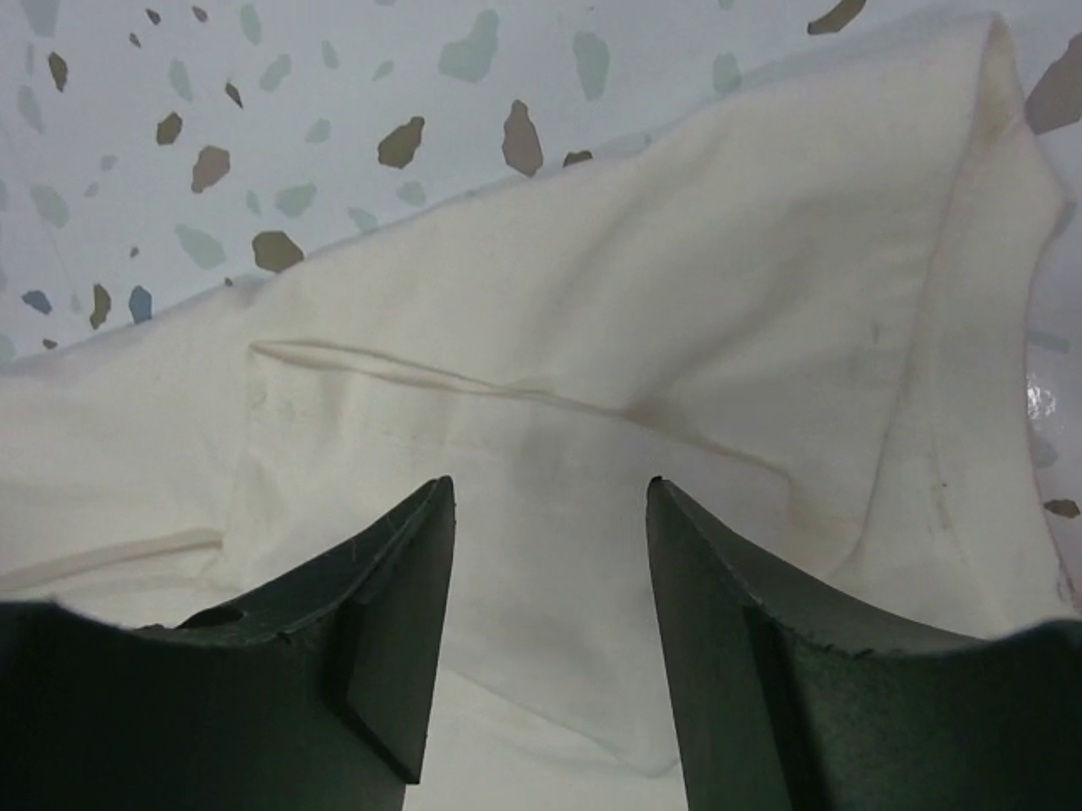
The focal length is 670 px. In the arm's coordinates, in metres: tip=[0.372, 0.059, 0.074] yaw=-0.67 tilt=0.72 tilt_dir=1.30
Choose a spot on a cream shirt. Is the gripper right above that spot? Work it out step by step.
Cream shirt: pixel (726, 288)
Spot straight below the gripper: (617, 429)
Offset right in the image ≈ 0.031 m
Offset up in the image ≈ 0.045 m
Image right, in the arm's axes = (cos(yaw), sin(yaw)) = (cos(-0.67), sin(-0.67)) = (0.784, -0.621)
Image up, in the arm's axes = (-sin(yaw), cos(yaw)) = (0.621, 0.784)
Move = offset right × image right + offset up × image up = 0.031 × (0.784, -0.621) + 0.045 × (0.621, 0.784) = (0.052, 0.016) m
Goal = tip + move = (0.372, 0.059) + (0.052, 0.016) = (0.424, 0.075) m
Distance to move = √(0.052² + 0.016²) = 0.054 m
Lined up (within 0.02 m)? 0.054 ≥ 0.02, so no
